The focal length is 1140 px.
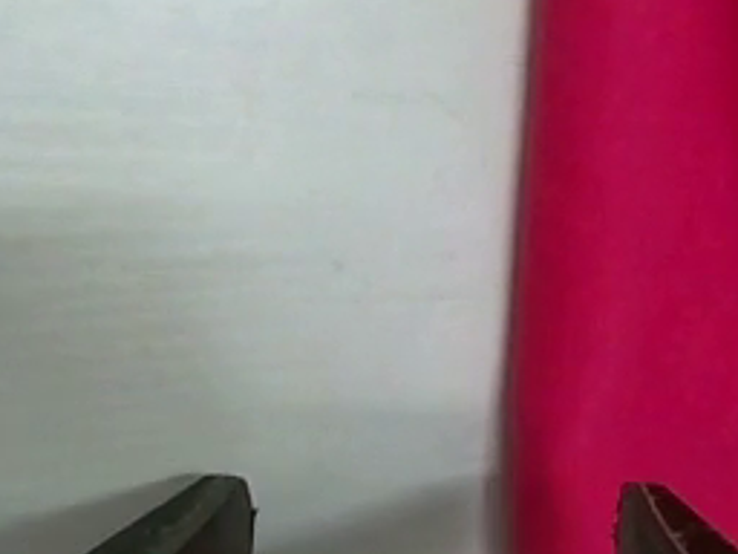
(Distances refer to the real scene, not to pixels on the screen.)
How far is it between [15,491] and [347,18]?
0.230 ft

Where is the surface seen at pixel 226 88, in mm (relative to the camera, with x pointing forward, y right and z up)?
(138, -17, 22)

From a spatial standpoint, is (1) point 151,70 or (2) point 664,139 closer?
(1) point 151,70

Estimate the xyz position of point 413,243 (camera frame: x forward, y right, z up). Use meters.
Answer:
(0.155, 0.006, 0.004)

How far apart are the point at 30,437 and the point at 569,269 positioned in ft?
0.252

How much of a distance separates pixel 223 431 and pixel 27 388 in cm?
2.6

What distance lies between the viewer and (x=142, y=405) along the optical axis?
5.64 inches

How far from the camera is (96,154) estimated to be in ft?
0.437

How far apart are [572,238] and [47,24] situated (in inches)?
2.98

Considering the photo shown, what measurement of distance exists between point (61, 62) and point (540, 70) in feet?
0.206

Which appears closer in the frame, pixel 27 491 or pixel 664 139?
pixel 27 491

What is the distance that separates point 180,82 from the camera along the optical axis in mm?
136

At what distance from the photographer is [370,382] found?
6.19 inches

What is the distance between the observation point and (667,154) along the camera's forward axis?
168 millimetres

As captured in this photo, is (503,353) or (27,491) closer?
(27,491)

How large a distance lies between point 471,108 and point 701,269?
52 millimetres

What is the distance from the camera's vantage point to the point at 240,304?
0.146m

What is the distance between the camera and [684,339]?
0.593 ft

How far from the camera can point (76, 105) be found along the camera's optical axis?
131mm

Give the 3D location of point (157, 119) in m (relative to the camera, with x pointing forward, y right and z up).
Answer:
(0.135, -0.024, 0.018)

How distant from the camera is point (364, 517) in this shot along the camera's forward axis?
6.41 inches
